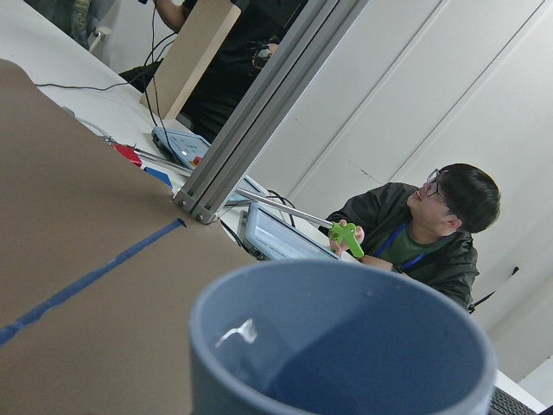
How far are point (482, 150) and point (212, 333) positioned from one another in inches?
98.53

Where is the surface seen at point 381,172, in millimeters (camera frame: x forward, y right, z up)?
(2436, 633, 205)

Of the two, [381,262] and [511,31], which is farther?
[511,31]

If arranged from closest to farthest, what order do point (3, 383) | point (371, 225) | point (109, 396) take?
point (3, 383)
point (109, 396)
point (371, 225)

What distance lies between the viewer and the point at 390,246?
4.327 ft

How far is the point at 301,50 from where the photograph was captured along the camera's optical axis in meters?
0.503

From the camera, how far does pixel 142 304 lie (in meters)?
0.387

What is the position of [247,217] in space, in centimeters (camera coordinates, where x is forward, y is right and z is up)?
(98.5, -7.4, -2.8)

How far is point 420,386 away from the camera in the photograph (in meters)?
0.149

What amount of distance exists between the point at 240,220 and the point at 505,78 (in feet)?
6.501

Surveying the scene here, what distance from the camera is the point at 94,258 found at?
1.300 ft

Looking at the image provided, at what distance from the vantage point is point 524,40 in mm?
2154

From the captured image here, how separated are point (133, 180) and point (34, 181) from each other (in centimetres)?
15.1

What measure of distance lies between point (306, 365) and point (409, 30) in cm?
242.9

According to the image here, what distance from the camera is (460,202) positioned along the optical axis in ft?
3.636

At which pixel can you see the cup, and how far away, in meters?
(346, 363), 0.174 meters

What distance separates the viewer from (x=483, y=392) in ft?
0.374

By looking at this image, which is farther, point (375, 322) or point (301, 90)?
point (301, 90)
